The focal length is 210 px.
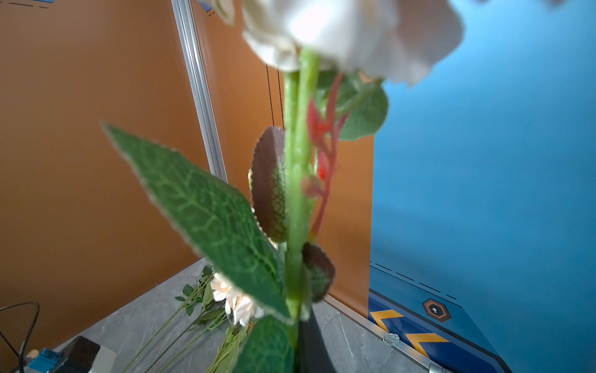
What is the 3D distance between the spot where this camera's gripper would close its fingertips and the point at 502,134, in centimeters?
35.5

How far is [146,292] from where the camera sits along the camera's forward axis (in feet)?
2.374

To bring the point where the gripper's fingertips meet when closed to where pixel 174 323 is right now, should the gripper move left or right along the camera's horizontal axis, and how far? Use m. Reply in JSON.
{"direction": "left", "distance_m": 0.319}

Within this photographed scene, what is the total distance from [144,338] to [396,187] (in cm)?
70.0

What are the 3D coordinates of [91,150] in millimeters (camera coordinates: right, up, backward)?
(-546, 80, -568)

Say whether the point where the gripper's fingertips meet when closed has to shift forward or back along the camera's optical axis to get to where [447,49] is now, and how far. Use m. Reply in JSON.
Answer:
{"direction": "back", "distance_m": 0.041}

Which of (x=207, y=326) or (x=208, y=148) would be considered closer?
(x=207, y=326)

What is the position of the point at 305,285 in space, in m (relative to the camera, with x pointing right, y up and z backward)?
(0.005, -0.038, -0.083)

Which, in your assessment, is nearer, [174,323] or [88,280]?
[174,323]

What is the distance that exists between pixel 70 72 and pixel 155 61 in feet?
0.668

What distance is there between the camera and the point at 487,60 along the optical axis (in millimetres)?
267

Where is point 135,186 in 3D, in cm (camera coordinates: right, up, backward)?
(-49.2, -1.1, -65.7)

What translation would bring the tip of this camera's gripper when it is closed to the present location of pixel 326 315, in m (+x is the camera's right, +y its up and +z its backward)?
(0.090, -0.275, -0.453)

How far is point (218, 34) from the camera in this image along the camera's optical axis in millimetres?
604

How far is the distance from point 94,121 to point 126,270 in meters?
0.435

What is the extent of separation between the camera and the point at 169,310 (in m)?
0.609

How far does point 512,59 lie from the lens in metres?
0.253

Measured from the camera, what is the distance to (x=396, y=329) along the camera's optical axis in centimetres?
50.5

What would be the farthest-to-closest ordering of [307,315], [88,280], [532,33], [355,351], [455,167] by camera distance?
[88,280] → [355,351] → [455,167] → [532,33] → [307,315]

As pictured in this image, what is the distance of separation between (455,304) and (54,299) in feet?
3.171

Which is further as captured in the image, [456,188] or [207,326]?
[207,326]

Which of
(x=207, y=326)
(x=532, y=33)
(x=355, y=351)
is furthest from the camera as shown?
(x=207, y=326)

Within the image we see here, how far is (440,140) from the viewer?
0.329m

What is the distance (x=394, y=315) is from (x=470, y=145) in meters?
0.397

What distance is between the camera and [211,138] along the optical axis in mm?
786

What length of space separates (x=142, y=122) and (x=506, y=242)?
886 mm

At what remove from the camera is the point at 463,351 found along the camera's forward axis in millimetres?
411
